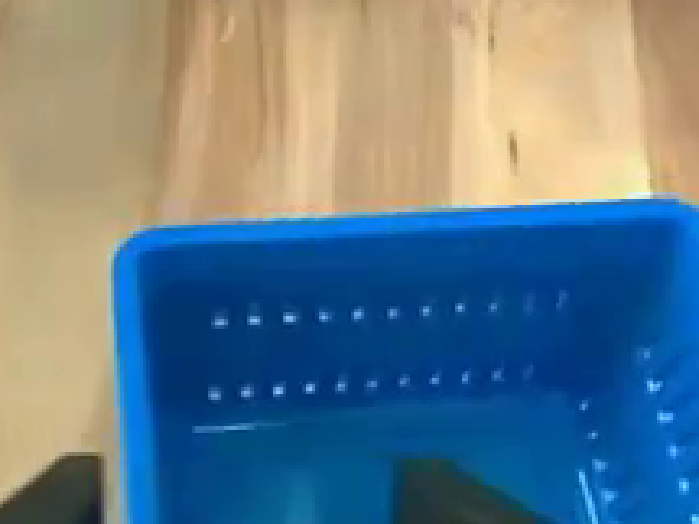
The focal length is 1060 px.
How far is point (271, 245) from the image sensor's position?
0.611ft

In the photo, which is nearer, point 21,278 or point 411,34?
point 21,278

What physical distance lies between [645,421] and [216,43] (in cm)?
15.8

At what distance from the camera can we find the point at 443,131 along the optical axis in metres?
0.298

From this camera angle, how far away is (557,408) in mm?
242

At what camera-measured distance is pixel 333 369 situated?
0.221m

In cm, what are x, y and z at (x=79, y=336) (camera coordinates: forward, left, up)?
(24.8, 6.6, -1.8)

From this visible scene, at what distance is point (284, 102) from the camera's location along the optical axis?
0.296 meters

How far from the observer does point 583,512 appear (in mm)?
236

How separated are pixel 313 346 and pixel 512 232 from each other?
0.044 meters

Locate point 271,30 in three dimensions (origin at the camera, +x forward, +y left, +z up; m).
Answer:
(0.309, 0.024, 0.066)

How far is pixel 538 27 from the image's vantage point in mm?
324

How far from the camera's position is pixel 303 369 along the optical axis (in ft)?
0.715

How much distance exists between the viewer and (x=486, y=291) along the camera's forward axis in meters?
0.212

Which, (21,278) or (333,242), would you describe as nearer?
(333,242)

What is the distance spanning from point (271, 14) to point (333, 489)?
149 millimetres

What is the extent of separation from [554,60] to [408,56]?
4.2cm

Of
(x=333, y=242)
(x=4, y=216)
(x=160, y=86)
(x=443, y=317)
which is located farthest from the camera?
(x=160, y=86)

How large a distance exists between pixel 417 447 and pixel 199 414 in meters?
0.048

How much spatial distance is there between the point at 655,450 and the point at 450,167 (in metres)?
0.102

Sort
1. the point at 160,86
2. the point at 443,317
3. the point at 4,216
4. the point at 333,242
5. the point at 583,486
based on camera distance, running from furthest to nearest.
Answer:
the point at 160,86 → the point at 4,216 → the point at 583,486 → the point at 443,317 → the point at 333,242

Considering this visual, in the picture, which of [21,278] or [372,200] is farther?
[372,200]

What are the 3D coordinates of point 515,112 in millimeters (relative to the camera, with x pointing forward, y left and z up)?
(306, -44, 41)
